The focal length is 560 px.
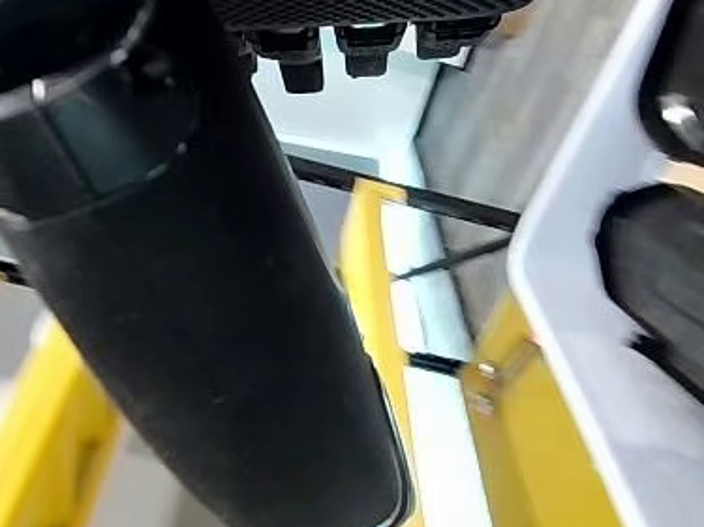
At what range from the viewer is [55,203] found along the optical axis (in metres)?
0.052

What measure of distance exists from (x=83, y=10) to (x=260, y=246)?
29 mm

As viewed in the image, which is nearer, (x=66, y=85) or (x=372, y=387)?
(x=66, y=85)

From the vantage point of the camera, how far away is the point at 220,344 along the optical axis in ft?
0.209

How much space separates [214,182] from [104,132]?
1.2cm

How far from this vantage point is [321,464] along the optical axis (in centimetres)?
7.7

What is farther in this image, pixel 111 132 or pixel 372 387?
pixel 372 387

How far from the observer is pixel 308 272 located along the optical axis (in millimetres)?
68

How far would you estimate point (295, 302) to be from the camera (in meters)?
0.067

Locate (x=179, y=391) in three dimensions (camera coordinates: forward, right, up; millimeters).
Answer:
(66, -20, -15)

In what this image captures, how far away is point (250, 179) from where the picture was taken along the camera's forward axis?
60mm

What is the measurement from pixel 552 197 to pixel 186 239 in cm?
54.3

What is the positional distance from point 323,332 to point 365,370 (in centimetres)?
1.2

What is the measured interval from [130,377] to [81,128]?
0.030 meters

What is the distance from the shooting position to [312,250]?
70 mm

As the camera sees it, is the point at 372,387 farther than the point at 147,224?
Yes

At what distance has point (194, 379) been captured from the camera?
0.065 m

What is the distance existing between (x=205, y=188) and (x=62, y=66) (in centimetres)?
1.7

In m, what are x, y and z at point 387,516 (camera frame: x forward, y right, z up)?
(0.089, 0.005, -0.038)

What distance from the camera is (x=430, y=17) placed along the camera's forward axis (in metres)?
0.081

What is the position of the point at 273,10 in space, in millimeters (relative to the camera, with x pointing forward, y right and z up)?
(72, -10, 34)
